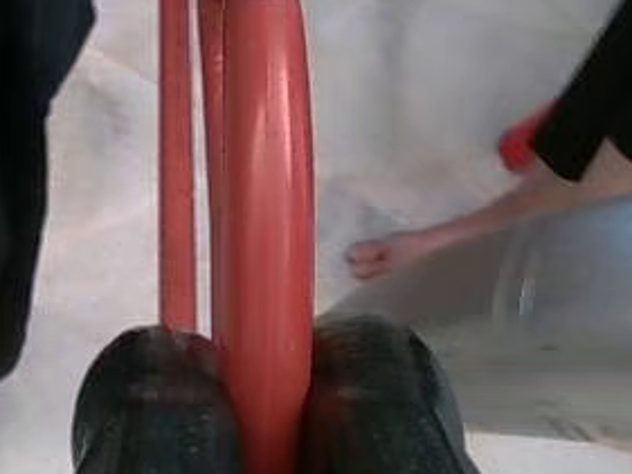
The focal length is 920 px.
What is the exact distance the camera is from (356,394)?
0.251ft

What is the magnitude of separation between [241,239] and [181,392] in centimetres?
1.7

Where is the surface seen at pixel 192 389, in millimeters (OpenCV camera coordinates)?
(-11, 13, 77)

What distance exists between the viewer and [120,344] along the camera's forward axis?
92 mm

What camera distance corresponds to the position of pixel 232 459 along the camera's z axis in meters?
0.07

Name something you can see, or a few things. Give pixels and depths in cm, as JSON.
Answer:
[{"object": "red bar", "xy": [266, 338], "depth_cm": 8.3}]

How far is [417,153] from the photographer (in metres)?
1.17

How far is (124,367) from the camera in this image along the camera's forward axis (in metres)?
0.08

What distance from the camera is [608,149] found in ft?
3.14

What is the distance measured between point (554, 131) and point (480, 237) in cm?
60.6

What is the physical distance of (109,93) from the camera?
1038 mm

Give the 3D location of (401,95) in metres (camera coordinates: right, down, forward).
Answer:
(0.105, -0.180, 1.211)

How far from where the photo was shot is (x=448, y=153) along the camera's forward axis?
1193 millimetres
